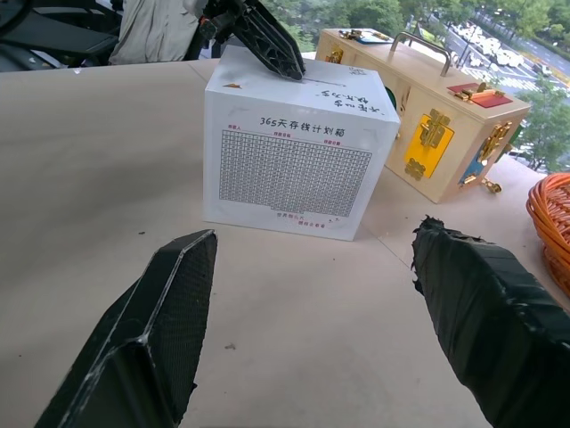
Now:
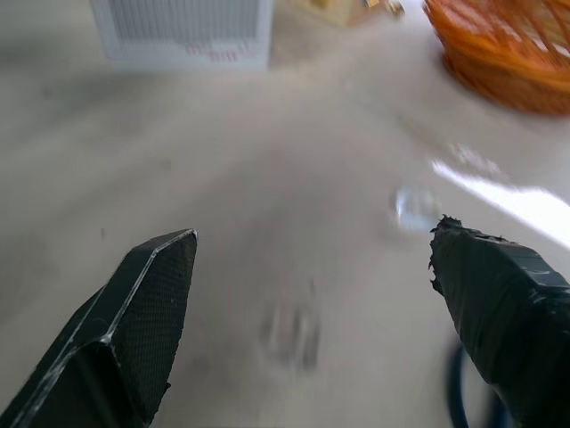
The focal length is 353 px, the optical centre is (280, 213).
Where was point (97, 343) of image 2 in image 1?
on the gripper
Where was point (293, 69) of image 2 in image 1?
[380, 248]
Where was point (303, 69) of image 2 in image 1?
[390, 250]
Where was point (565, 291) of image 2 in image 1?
on the gripper
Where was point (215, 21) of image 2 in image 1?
[311, 198]
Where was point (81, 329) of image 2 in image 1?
on the gripper
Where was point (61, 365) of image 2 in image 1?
on the gripper
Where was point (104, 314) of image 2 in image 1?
on the gripper
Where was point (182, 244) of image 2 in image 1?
on the gripper
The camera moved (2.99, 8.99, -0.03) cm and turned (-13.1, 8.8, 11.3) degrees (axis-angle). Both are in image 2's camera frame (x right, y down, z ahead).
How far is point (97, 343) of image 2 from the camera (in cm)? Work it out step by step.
Same point in image 1: it moves with the camera, so can't triangulate
Depth ≈ 5.7 cm
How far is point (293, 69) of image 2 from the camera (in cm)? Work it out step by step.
Same point in image 1: (380, 248)
Lens distortion: small
Without the rotation = (380, 248) rotated by (13.1, -8.8, -11.3) degrees = (321, 153)
Parallax in y = 153 - 69 = 84 px
Pixels from centre = 153 - 213 = -60 px
Depth = (focal length * move down - pixels from centre * move ahead) / parallax = (353 * 8.99 - (-60) * (-0.03)) / 84 = (3173.47 - 1.8) / 84 = 3171.67 / 84 = 37.8 cm
